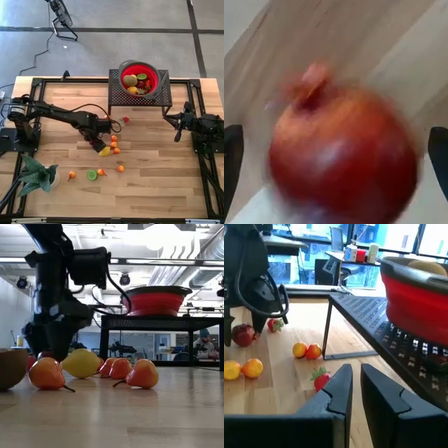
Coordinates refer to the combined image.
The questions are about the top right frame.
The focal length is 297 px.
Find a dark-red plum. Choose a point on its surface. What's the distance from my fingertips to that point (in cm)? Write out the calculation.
Where the fingertips would meet: pixel (336, 144), depth ≈ 11.0 cm
Dark-red plum: pixel (341, 157), depth ≈ 7.8 cm
Ahead = object depth − fingertip depth = 7.8 − 11.0 = -3.2 cm
Right of the fingertips ≈ -0.2 cm
Down from the fingertips ≈ -0.2 cm
Distance = √(ahead² + right² + down²) = √((-3.2)² + (-0.2)² + (-0.2)²) = 3.2 cm
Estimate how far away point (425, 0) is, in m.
0.10
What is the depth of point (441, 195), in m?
0.13
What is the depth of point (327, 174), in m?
0.08
